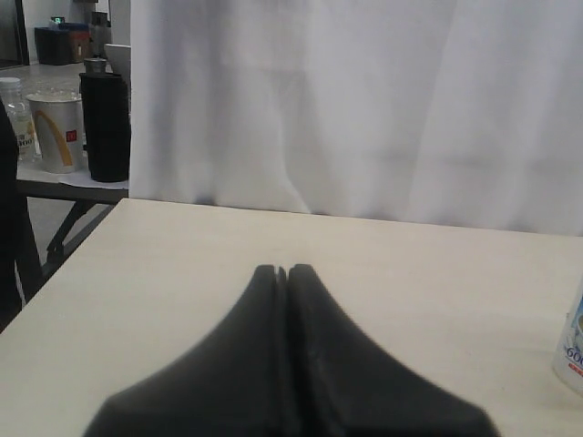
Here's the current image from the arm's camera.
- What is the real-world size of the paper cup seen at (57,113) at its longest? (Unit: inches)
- 5.5 inches
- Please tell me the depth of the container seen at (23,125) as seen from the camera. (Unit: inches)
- 32.8 inches
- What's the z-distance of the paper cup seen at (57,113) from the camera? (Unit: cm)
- 76.8 centimetres
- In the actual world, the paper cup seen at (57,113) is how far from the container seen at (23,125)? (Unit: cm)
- 11.8 centimetres
